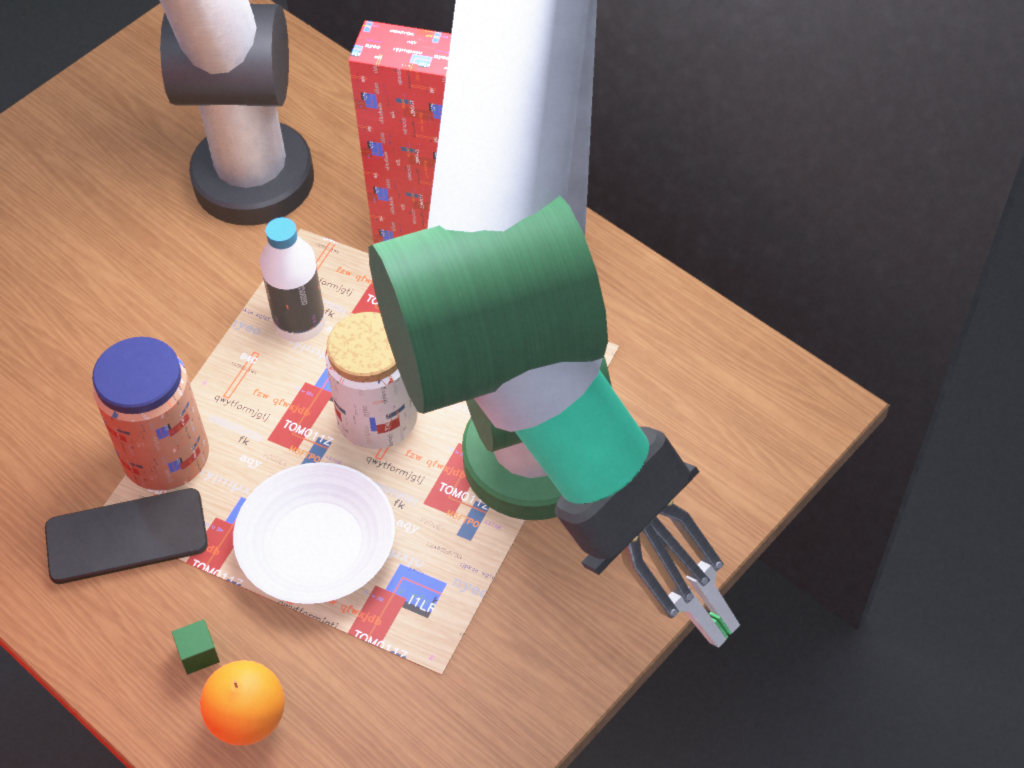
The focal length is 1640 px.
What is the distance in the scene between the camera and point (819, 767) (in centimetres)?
214.9

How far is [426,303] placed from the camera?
3.084ft

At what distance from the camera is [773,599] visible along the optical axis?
2289 mm

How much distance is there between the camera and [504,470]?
1587mm

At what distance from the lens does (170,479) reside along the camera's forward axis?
160.2cm

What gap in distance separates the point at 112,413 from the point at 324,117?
21.33 inches

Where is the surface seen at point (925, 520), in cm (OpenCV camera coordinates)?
(59.6, 19.7, 235.7)

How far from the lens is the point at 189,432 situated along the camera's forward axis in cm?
157.2

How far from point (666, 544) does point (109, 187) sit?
1004mm

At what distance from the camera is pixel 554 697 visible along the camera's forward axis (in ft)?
4.89

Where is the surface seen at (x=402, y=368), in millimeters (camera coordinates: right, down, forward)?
(-68, -10, 1013)

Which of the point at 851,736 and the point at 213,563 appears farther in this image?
the point at 851,736

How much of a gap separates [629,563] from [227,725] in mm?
504

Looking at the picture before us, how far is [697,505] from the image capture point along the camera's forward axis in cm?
160.4

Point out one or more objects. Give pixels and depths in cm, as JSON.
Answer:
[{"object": "block", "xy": [195, 646], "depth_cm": 149.3}, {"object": "bottle", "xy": [291, 283], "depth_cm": 164.2}]

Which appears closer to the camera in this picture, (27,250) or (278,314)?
(278,314)

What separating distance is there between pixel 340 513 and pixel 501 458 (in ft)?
0.55

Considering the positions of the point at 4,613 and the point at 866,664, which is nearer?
the point at 4,613
